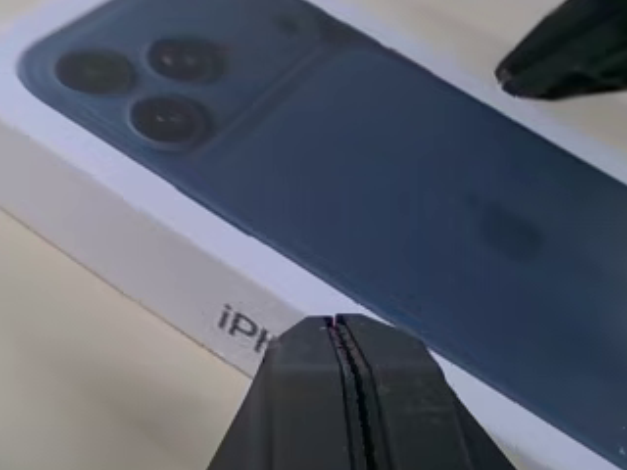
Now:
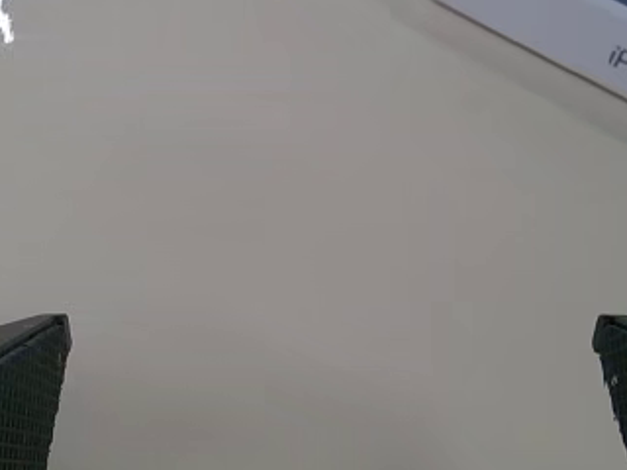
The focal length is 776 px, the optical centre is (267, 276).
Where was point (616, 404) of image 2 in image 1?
on the gripper
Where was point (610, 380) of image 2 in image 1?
on the gripper
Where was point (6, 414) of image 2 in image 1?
on the gripper
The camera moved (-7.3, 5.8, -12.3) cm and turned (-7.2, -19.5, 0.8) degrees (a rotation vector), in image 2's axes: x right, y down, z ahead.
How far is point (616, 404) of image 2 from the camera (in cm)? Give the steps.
In image 1: it moves with the camera, so can't triangulate
Depth by eye ≈ 9.8 cm
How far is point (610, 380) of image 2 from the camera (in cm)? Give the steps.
In image 1: it moves with the camera, so can't triangulate
Depth by eye ≈ 10.0 cm
